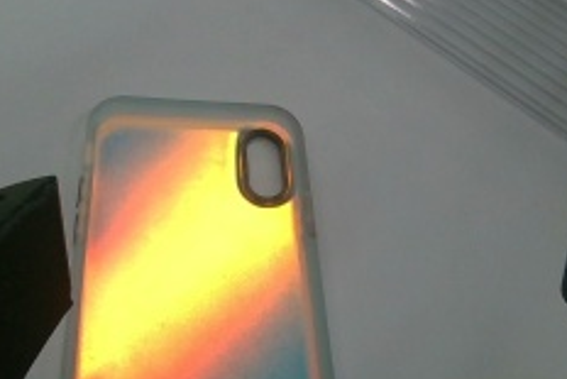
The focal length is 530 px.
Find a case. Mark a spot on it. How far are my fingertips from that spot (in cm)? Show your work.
Where the fingertips would meet: pixel (306, 200), depth ≈ 11.2 cm
Case: pixel (199, 301), depth ≈ 16.3 cm
Ahead = object depth - fingertip depth = 16.3 - 11.2 = 5.1 cm
Right of the fingertips ≈ -2.8 cm
Down from the fingertips ≈ 3.2 cm
Distance = sqrt(ahead^2 + right^2 + down^2) = sqrt(5.1^2 + (-2.8)^2 + 3.2^2) = 6.6 cm
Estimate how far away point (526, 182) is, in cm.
21.3
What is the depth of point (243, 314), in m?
0.163
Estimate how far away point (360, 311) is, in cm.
17.1
